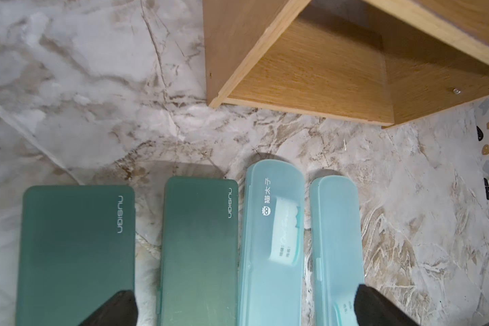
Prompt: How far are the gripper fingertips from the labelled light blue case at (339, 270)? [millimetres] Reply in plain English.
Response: The Euclidean distance from the gripper fingertips to the labelled light blue case at (339, 270) is 230 millimetres.

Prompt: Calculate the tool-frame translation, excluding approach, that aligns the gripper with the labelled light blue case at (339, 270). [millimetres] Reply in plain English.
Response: Aligning the claw with the labelled light blue case at (339, 270) in the gripper frame takes 115 millimetres to the right and 143 millimetres down.

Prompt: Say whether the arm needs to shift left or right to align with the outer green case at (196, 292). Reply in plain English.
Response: Horizontally, the outer green case at (196, 292) is offset from the gripper to the left.

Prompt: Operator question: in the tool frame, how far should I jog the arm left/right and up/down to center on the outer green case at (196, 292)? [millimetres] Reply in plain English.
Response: The alignment correction needed for the outer green case at (196, 292) in the gripper frame is 42 millimetres to the left and 87 millimetres down.

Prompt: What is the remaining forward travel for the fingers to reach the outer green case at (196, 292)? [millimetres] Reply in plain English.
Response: The forward offset of the outer green case at (196, 292) from the gripper's fingertips along the tool axis is 69 millimetres.

